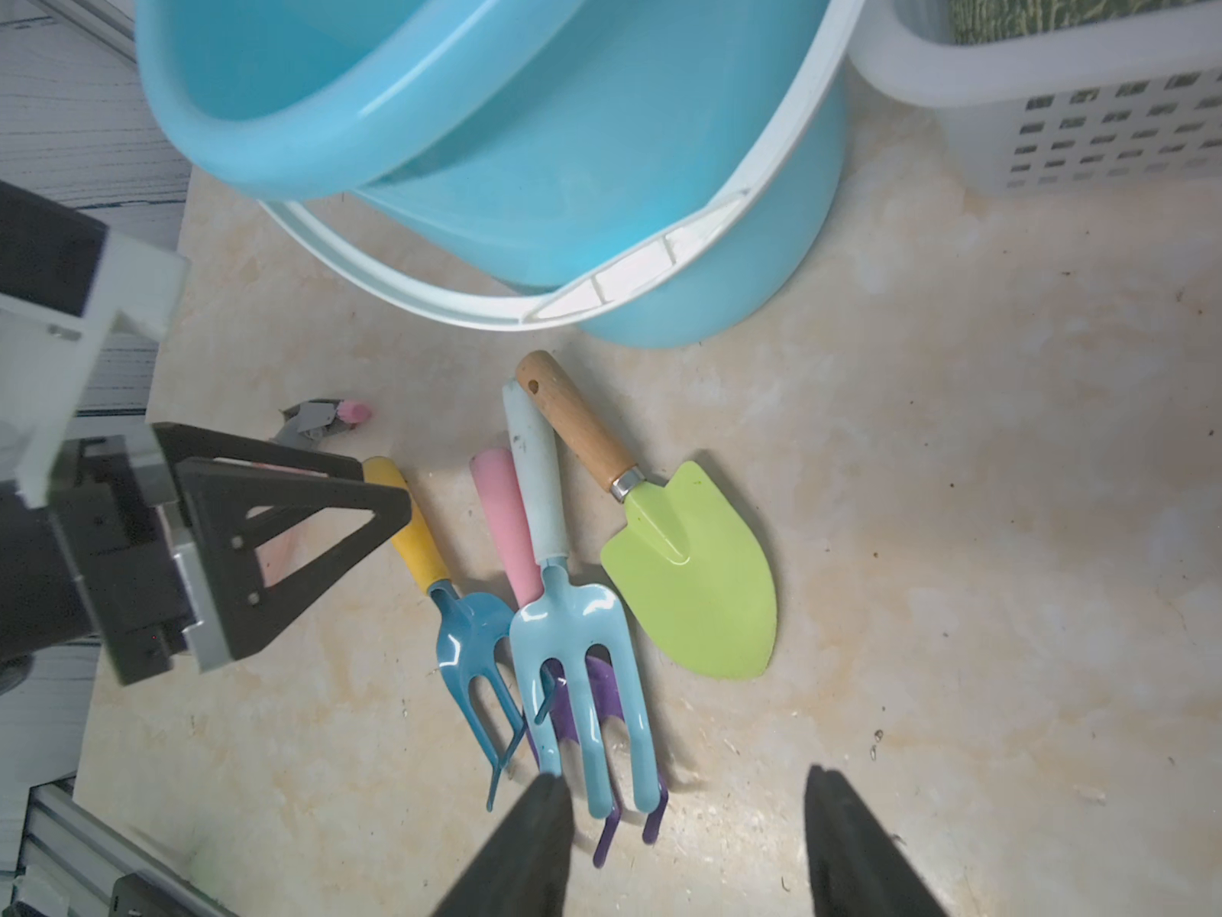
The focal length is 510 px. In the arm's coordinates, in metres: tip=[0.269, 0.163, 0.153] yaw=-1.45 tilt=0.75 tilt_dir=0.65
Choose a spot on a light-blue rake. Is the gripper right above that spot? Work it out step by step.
Light-blue rake: pixel (577, 636)
Spot straight below the gripper: (830, 666)
Error right in the picture ≈ -0.123 m
Error up in the picture ≈ 0.007 m
Picture right, in the arm's axes = (cos(yaw), sin(yaw)) = (cos(-1.45), sin(-1.45)) = (0.121, -0.993)
Picture up, in the arm's axes = (-sin(yaw), cos(yaw)) = (0.993, 0.121)
Move = error right × picture right + error up × picture up = -0.123 × (0.121, -0.993) + 0.007 × (0.993, 0.121) = (-0.008, 0.123) m
New position = tip + move = (0.269, 0.163) + (-0.008, 0.123) = (0.261, 0.286) m
Distance to move = √((-0.008)² + 0.123²) = 0.123 m
Lined up (within 0.02 m)? 0.123 ≥ 0.02, so no
